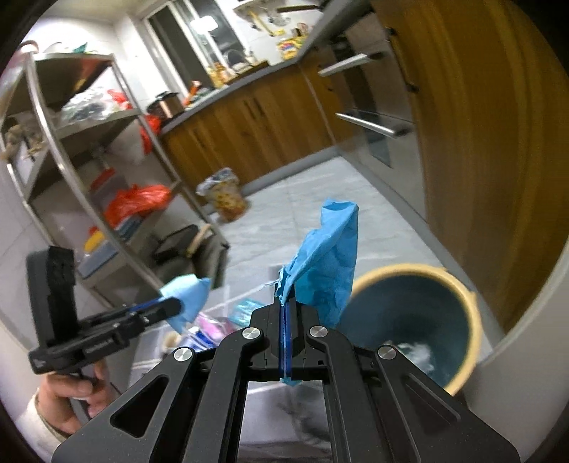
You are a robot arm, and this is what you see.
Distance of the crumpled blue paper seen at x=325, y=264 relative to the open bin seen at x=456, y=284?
roughly 11.3 inches
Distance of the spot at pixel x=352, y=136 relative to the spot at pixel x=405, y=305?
roughly 34.4 inches
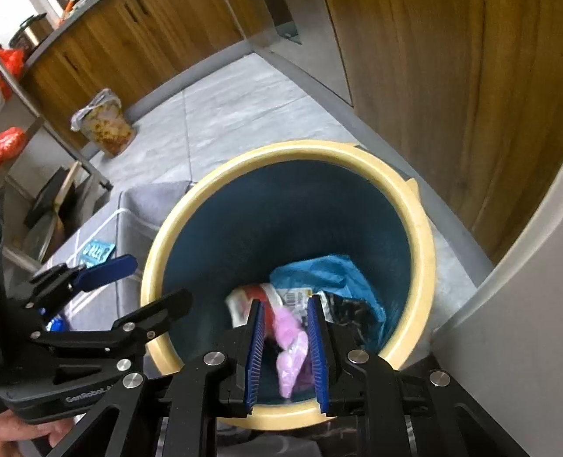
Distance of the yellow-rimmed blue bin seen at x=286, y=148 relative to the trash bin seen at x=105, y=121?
roughly 47.0 inches
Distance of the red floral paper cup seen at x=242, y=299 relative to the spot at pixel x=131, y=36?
roughly 56.0 inches
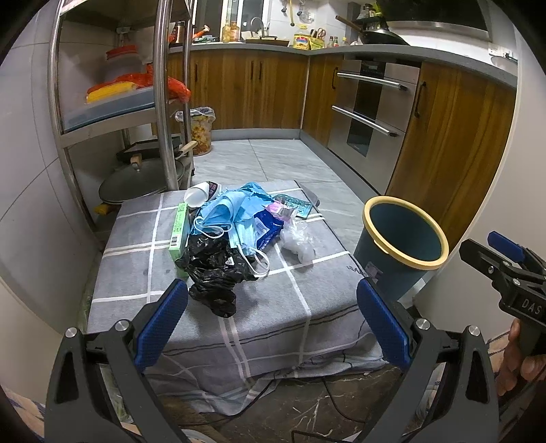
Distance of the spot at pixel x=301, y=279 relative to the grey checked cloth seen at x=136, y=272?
roughly 11.9 inches
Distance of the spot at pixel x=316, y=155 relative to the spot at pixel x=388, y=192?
roughly 30.0 inches
